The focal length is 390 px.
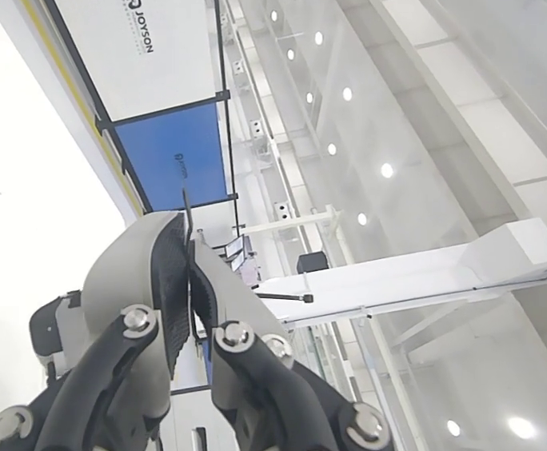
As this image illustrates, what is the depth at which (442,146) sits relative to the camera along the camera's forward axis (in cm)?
505.5

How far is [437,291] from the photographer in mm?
3909

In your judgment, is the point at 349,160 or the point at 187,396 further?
the point at 349,160

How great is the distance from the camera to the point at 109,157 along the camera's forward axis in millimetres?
2698

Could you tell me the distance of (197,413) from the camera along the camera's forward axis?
3.231 ft

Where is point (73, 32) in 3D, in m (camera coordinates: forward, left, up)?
(1.983, 1.194, 1.173)

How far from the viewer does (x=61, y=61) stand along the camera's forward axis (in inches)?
80.88

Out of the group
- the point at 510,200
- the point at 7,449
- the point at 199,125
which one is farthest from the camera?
the point at 510,200

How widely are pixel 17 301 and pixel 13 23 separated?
6.382 feet

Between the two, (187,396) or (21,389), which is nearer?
(21,389)

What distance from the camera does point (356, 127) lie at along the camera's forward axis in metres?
6.058

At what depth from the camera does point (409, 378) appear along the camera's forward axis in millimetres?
5499

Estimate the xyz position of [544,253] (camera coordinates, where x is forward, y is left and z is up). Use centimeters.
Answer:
(371.3, -226.8, -24.5)

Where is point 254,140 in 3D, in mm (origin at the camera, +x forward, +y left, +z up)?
(6663, 367, 1538)

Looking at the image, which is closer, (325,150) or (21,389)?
(21,389)

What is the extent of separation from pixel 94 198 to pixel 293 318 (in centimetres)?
344.3

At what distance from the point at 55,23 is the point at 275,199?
4.795 metres

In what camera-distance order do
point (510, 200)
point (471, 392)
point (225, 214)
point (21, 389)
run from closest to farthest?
point (21, 389) → point (225, 214) → point (510, 200) → point (471, 392)

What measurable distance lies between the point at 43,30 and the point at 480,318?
5.000 metres

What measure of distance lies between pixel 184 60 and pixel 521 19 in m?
3.587

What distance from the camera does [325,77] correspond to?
6.460 m

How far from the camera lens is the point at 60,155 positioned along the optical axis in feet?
1.518

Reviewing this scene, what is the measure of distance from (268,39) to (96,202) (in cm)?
768.4
